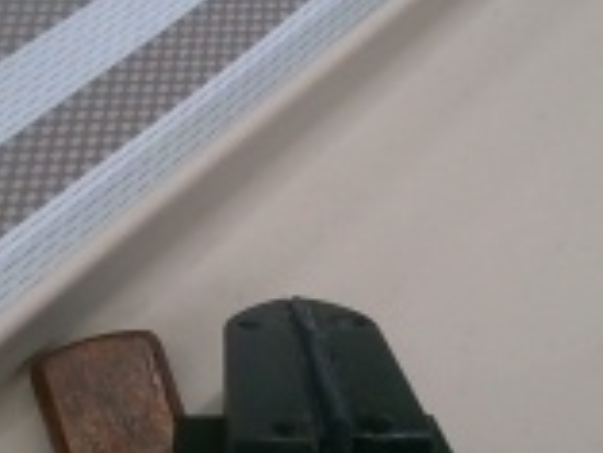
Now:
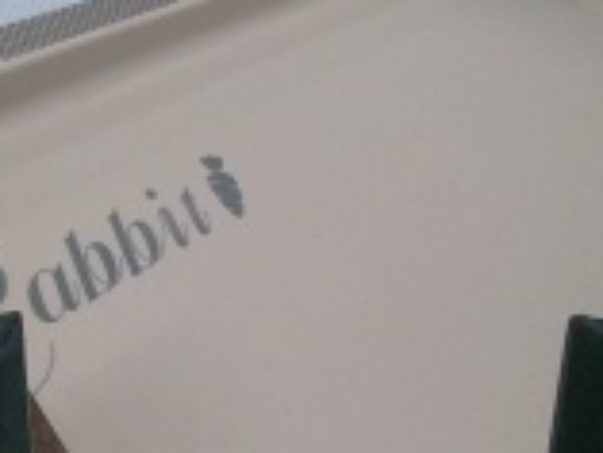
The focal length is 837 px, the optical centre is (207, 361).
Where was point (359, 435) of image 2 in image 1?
out of view
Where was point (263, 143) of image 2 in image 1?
[477, 316]
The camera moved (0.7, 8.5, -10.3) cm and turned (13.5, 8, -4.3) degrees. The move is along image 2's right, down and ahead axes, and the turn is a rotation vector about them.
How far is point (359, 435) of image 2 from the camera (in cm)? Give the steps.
Match in image 1: out of view, so can't triangulate
Estimated depth: about 18.8 cm
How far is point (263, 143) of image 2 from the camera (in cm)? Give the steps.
Match in image 1: (477, 316)
Lens distortion: small
Corrected for the turn = (477, 316) rotated by (-13.5, -8, 4.3) degrees = (351, 529)
Parallax in y = 529 - 143 = 386 px
Pixels from centre = 529 - 361 = 168 px
Depth = (focal length * move down - pixels from centre * move ahead) / parallax = (837 * 8.5 - 168 * (-10.3)) / 386 = (7114.5 - (-1730.4)) / 386 = 8844.9 / 386 = 22.9 cm
